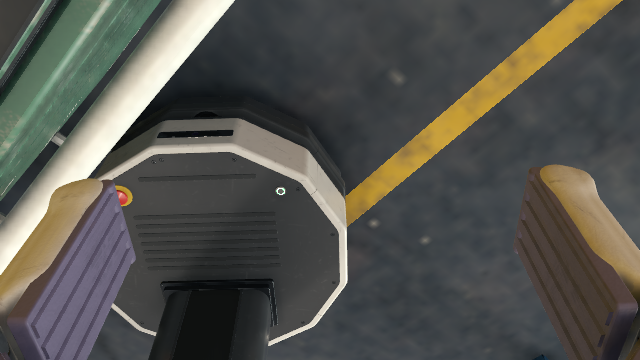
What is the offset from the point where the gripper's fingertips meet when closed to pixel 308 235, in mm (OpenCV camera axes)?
(-23, 102, 962)

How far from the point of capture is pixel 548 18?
3.651 feet

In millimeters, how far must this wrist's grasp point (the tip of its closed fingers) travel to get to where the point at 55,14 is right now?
181

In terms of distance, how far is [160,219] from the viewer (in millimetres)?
1077

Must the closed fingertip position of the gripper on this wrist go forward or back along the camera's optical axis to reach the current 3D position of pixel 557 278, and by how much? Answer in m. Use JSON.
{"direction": "back", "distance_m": 0.021}

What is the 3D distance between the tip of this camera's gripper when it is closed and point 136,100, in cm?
18.2

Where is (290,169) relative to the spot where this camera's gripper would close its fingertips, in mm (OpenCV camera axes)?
(-55, -27, 881)

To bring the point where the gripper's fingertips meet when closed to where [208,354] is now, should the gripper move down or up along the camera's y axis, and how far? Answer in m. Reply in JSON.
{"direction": "down", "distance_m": 0.312}

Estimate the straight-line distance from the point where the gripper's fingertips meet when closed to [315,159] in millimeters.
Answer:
994

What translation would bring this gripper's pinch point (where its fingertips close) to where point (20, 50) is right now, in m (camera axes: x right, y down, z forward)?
(-0.144, -0.070, 0.129)

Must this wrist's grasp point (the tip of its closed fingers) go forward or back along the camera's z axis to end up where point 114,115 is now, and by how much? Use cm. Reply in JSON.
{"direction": "forward", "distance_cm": 15.2}

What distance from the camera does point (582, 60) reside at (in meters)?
1.162

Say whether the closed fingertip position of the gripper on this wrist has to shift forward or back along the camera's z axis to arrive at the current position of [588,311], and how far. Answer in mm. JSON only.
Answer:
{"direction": "back", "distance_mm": 36}

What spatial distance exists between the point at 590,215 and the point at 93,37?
0.839ft

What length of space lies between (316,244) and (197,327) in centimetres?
28.1

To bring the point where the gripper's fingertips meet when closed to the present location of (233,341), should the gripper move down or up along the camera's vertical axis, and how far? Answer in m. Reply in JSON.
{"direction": "down", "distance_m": 0.295}

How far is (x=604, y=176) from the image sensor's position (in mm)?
1323

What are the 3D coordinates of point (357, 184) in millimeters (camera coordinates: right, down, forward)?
(91, 11, 1337)

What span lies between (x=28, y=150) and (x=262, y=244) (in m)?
0.662

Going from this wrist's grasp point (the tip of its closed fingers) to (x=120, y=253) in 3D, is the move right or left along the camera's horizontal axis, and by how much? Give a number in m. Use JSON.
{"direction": "left", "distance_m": 0.048}
